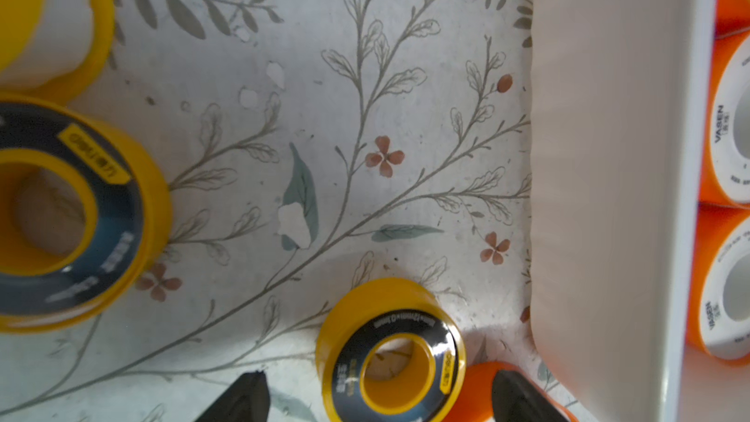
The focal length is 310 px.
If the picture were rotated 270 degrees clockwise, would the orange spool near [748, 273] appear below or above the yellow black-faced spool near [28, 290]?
above
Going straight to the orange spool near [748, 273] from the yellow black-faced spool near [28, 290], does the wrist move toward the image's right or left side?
right
